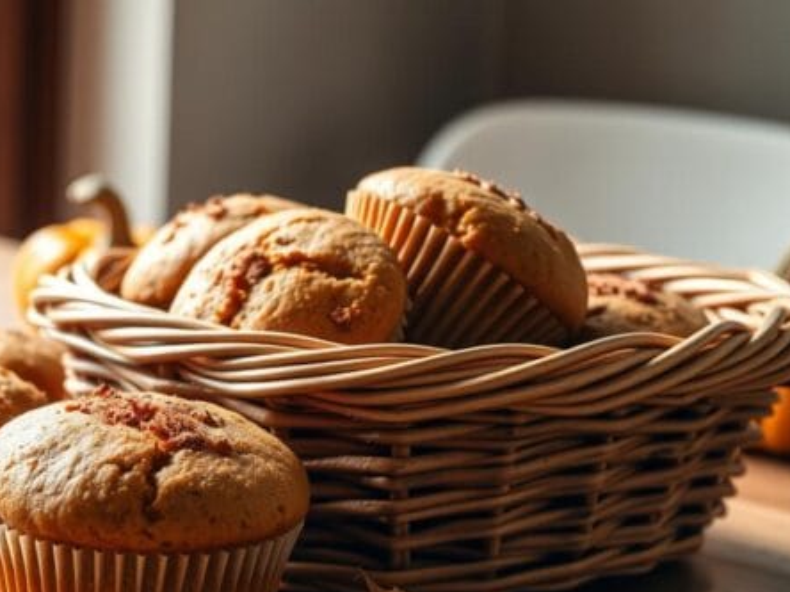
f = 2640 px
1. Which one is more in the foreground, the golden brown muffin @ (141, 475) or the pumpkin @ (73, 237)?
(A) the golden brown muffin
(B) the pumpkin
A
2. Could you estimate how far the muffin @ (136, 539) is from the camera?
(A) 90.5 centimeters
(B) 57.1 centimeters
B
